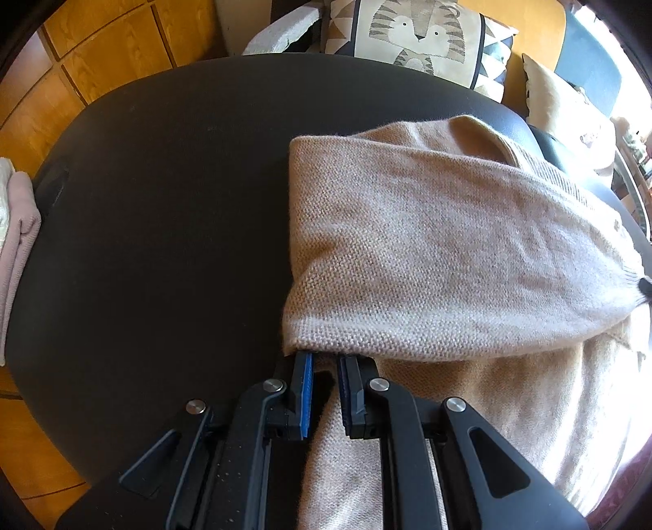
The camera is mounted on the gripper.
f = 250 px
Input: What's the camera depth reading for point (275, 483)?
Output: Maybe 10.6 cm.
Input: Report the point-to-point distance between point (258, 205) and point (286, 208).
Output: They're about 1.9 cm apart.
Input: What's the z-distance of point (227, 75) from the camera?
Output: 22.6 cm.
Input: Work out how far point (286, 208) is from the camera's viewpoint.
Output: It's roughly 15.5 cm from the lens.
Input: Distance of point (258, 205) from the lens?
Output: 15.7 cm or so.
Input: i need the depth for point (389, 118)
Output: The camera is 19.1 cm from point (389, 118).
Input: What's the length of the vector from point (492, 413) to point (389, 118)?
Output: It comes to 24.0 cm.
Input: Distance of point (492, 413) from the lens?
Output: 10.4 cm.
